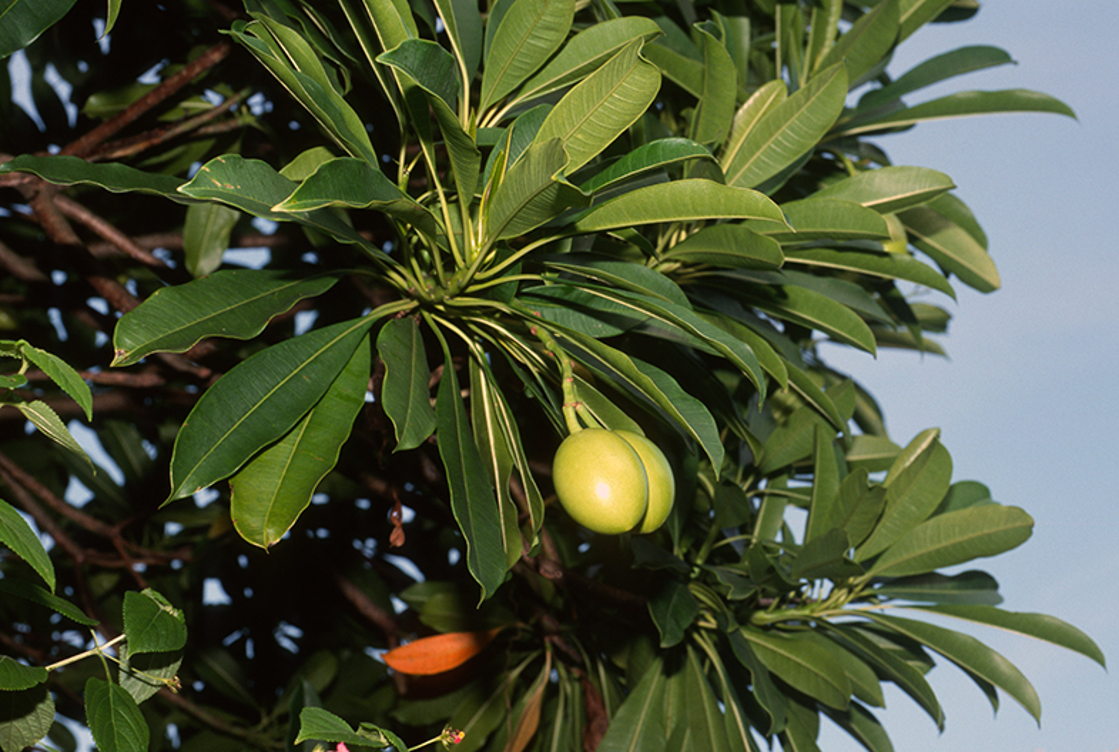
<question>Length of the straight line joining the green leaf near (469,488) and the unripe round fruit near (600,481), in centimeters? Round it. Just the number.</question>
<answer>11</answer>
<question>camera to the green leaf near (469,488) distance pls
Report lengths in centimeters. Round it. Just the number.</question>
<answer>74</answer>
<question>closer to camera: point (463,37) or the unripe round fruit near (600,481)?</question>
<answer>unripe round fruit near (600,481)</answer>
<question>How far from the camera would you say point (724,199) is, in centimeters? Round it. Just the number.</question>
<answer>67</answer>
